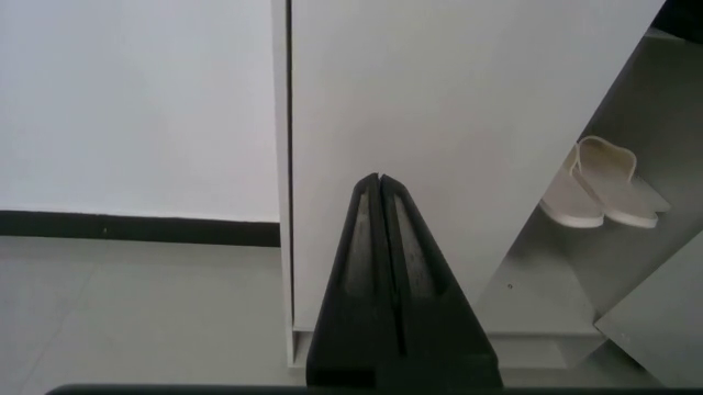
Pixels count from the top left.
What is the distance between the camera and the white slippers at (610, 180) (inches)? Digits only. 20.7
At what distance from the camera does pixel (222, 22) appear (inches)? Digits only. 21.3
Could you work out the distance between pixel (222, 22) and the white slippers at (610, 180) (inches)? Digits only. 24.8
What's the straight distance from pixel (176, 232) over to pixel (36, 215) (inches)? Digits only. 11.8
